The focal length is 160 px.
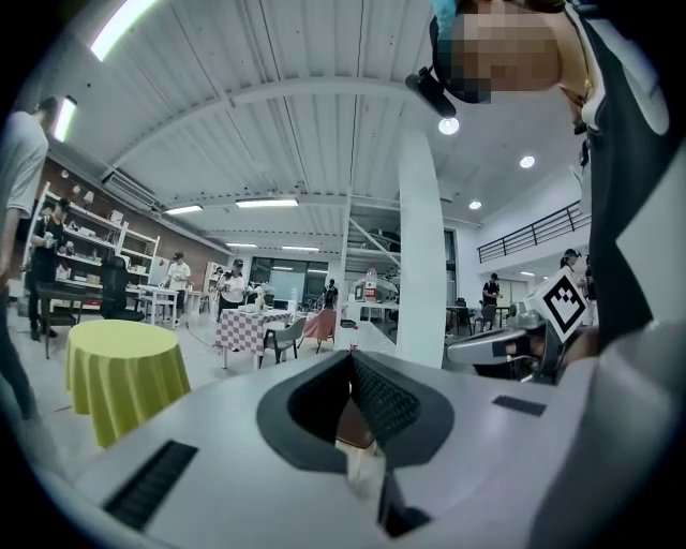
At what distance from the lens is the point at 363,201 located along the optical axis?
4.386 feet

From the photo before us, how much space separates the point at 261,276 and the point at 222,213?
2.333 metres

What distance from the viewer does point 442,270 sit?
3.175 feet

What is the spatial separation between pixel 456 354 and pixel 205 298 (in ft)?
21.716

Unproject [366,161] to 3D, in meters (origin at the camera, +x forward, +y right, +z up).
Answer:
(1.980, 0.273, 1.556)

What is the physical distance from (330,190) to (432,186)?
2.002 meters

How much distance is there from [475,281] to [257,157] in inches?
342.55

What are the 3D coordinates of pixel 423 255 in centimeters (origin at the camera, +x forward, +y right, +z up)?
(100.5, 51.2, 11.4)

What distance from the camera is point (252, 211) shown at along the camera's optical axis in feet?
11.255

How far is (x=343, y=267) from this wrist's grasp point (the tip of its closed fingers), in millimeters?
1103

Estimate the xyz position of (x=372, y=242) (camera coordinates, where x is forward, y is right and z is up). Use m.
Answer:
(1.384, 0.227, 0.263)

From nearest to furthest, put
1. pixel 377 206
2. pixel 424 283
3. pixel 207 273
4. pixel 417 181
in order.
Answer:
pixel 424 283 < pixel 417 181 < pixel 377 206 < pixel 207 273

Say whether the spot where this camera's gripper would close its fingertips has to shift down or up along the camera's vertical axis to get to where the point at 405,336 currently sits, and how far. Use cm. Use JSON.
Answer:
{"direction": "down", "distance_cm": 36.3}

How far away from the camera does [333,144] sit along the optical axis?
1723mm

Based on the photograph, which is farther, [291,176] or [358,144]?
[291,176]

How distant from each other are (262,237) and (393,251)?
4520 millimetres

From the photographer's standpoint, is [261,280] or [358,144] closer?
[358,144]

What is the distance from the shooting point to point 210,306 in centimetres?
455.6

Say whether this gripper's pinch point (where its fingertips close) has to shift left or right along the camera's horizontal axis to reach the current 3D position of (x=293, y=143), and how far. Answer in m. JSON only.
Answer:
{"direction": "left", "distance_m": 0.692}

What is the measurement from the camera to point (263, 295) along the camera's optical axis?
5.944 ft

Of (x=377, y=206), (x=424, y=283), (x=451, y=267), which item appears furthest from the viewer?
(x=451, y=267)

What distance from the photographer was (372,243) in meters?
1.388

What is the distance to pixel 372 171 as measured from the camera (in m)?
2.151

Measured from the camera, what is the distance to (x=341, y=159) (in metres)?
1.970

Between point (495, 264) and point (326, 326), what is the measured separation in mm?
7498

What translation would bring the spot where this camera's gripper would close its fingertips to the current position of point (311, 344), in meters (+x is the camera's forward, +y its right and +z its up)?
(3.046, -0.735, -1.441)

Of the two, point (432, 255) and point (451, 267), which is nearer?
point (432, 255)
